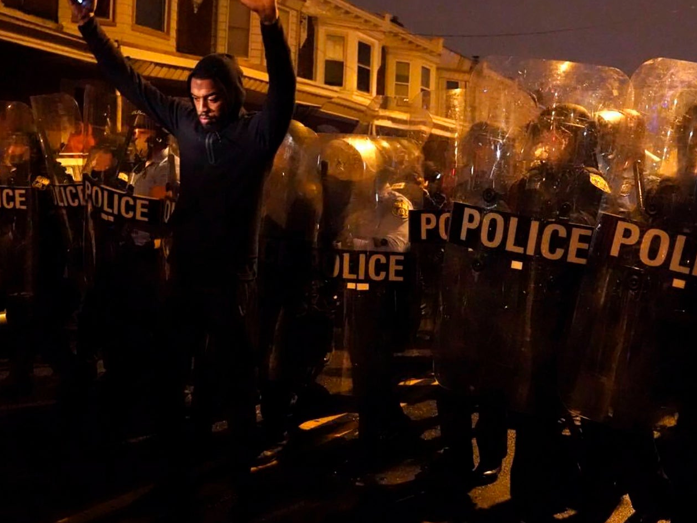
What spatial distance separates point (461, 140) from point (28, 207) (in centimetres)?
327

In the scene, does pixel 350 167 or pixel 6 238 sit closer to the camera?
pixel 350 167

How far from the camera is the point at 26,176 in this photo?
5773 millimetres

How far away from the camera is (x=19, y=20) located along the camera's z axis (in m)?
13.8

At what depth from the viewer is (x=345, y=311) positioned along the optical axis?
4780 mm

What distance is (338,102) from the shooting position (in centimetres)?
2332

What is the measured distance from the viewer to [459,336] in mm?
3978

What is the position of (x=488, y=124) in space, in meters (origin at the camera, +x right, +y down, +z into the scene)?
(0.73, -0.71, 4.06)

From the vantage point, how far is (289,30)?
896 inches

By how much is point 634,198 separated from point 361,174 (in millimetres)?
1813

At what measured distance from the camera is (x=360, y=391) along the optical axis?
478 cm

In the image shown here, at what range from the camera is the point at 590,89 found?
4.02 metres

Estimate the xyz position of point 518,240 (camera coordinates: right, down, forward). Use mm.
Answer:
(821, -104, 3762)

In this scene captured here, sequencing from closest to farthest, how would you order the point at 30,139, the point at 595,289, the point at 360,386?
the point at 595,289 < the point at 360,386 < the point at 30,139

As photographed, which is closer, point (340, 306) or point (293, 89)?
point (293, 89)

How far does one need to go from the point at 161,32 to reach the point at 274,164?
582 inches

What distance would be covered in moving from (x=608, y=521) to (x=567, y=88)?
2.34 m

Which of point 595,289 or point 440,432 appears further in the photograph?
point 440,432

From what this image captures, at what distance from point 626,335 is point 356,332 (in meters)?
1.77

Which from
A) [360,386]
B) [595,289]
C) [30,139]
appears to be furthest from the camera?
[30,139]

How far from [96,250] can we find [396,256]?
7.34ft

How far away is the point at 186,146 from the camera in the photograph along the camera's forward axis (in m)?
3.92

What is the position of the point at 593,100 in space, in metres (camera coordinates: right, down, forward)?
(1.26, -0.83, 4.00)
